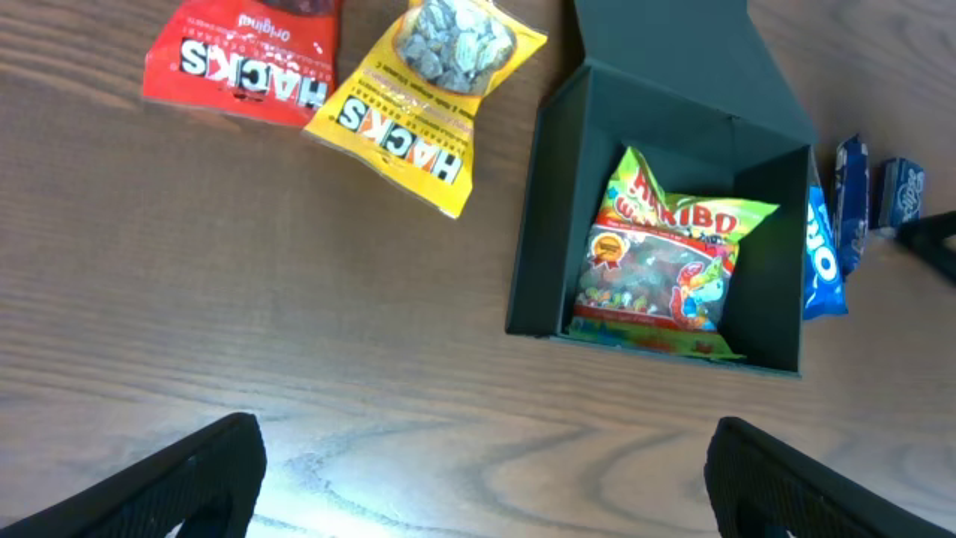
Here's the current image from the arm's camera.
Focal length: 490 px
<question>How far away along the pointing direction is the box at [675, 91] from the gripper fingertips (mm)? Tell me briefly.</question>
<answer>Roughly 283 millimetres.</answer>
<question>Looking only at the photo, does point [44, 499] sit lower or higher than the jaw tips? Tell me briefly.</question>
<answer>Point [44, 499] is lower in the photo.</answer>
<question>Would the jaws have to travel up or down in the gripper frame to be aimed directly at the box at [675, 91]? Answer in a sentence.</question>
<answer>Shift up.</answer>
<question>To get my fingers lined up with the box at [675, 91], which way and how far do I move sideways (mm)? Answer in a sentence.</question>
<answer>It's 134 millimetres right.</answer>
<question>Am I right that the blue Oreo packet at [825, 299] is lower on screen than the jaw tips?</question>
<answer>No.</answer>
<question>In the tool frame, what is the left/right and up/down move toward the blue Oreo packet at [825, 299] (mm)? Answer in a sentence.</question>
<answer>You'd move 301 millimetres right and 137 millimetres down.</answer>
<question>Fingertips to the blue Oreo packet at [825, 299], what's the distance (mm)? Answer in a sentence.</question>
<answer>I estimate 445 millimetres.</answer>
